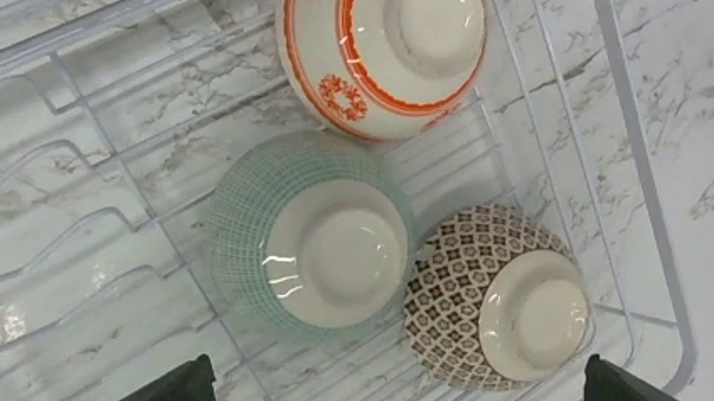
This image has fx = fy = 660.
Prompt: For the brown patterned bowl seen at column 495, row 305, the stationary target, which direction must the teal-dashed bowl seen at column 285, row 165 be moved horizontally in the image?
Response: right

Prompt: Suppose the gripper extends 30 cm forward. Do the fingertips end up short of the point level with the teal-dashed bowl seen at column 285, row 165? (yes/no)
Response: no

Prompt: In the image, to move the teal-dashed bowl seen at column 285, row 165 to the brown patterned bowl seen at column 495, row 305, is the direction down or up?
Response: down

